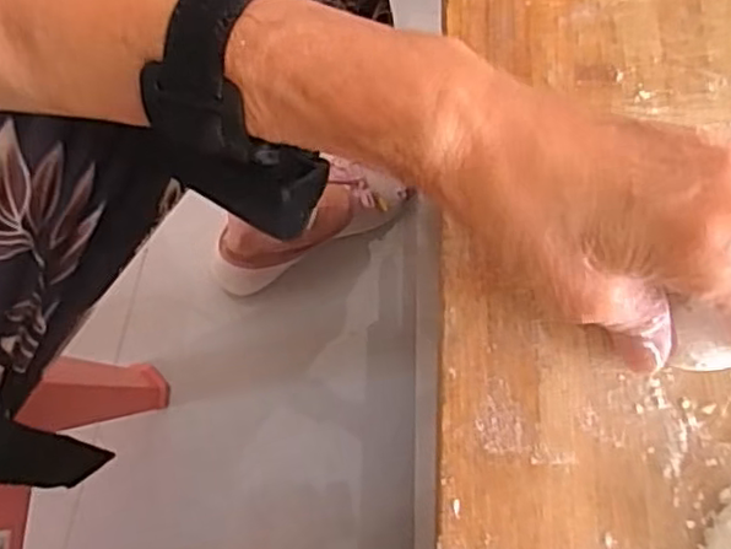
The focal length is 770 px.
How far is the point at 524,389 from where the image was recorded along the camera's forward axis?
0.278m

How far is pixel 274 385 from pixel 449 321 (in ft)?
1.596

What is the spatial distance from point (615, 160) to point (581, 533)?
0.131 m

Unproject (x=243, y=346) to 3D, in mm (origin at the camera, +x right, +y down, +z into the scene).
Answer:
(-119, 70, 753)

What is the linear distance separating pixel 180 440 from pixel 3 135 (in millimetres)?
459

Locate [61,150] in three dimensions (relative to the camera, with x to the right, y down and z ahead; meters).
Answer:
(-0.131, -0.054, 0.329)

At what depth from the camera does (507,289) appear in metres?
0.289

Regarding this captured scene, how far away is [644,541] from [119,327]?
575mm

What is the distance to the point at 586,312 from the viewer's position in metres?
0.232

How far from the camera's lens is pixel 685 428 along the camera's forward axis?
276 mm

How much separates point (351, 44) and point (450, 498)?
0.508 feet

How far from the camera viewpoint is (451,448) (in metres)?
0.272

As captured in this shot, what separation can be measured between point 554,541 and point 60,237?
23.6 cm

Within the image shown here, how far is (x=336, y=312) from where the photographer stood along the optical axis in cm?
75.7

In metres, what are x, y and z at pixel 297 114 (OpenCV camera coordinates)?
(-0.021, -0.050, 0.237)

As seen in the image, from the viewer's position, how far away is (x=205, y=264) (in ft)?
2.452

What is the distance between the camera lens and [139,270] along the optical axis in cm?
74.1

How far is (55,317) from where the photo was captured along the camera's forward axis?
0.346m
